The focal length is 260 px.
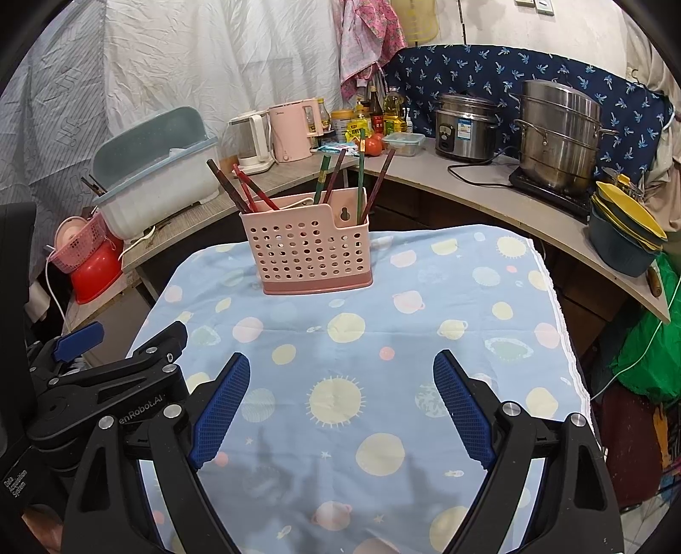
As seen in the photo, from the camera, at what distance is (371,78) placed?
104.2 centimetres

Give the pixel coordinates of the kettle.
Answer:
(290, 128)

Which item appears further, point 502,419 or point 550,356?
point 550,356

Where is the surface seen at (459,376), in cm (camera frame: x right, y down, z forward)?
(4.3, 3.3, 8.6)

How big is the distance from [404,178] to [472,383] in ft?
2.484

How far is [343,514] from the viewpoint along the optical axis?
0.191 metres

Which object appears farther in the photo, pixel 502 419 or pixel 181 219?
pixel 181 219

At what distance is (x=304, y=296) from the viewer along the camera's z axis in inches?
16.86

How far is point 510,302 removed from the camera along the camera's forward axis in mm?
347

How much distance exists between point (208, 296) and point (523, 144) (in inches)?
36.85

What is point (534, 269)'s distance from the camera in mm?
379

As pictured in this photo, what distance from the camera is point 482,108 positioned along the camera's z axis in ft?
2.232

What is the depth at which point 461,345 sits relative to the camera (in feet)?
1.045

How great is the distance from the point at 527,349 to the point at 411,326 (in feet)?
0.569

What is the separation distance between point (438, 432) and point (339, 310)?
22.4 centimetres

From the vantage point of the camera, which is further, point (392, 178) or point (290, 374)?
point (392, 178)

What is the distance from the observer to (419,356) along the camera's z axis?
32.1 cm

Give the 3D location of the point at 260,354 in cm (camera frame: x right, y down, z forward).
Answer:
(-11.6, 9.6, 35.5)
